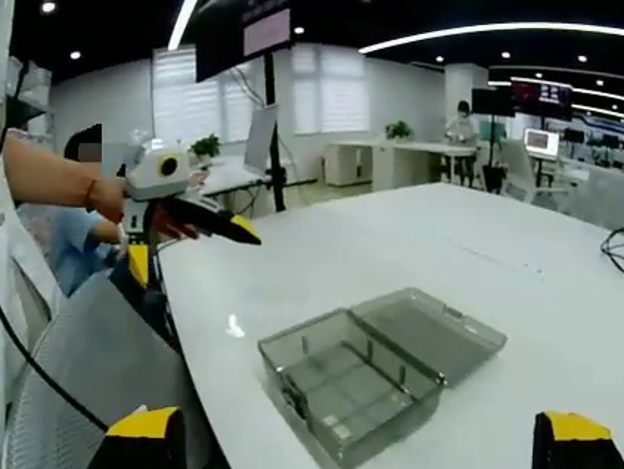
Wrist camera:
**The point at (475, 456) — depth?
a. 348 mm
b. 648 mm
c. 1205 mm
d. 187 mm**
d

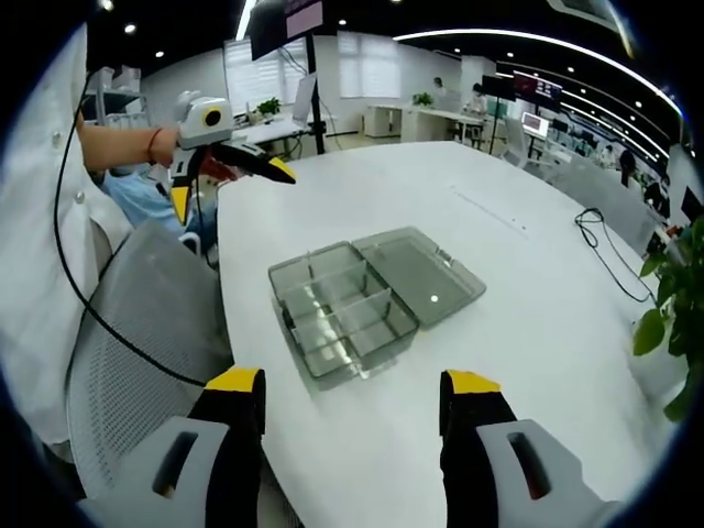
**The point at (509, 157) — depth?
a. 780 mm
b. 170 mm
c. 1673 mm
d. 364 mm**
c

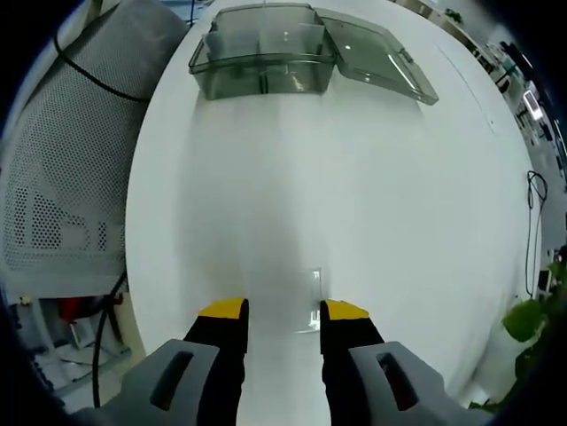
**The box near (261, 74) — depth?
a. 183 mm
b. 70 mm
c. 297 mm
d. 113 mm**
d

